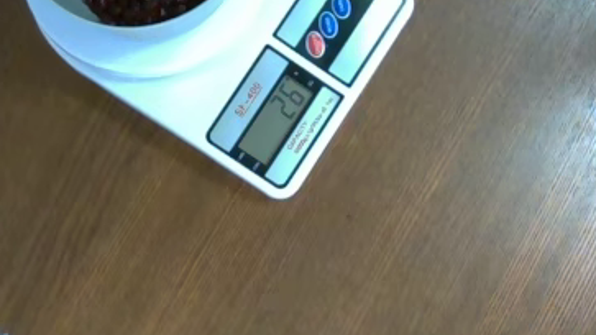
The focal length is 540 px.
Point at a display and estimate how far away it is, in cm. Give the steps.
Position in the image: (286, 105)
Edges: (251, 156), (300, 84)
Span in pixels = sqrt((300 - 251)^2 + (156 - 84)^2) = 87 px
Physical span ≈ 5.2 cm
Distance from the camera = focal length * physical span / span in pixels = 540 * 5.2 / 87 = 32.3 cm
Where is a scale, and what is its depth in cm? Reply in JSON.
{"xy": [250, 84], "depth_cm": 31.4}
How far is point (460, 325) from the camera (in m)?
0.318
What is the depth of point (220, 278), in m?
0.323
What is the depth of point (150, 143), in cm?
33.3
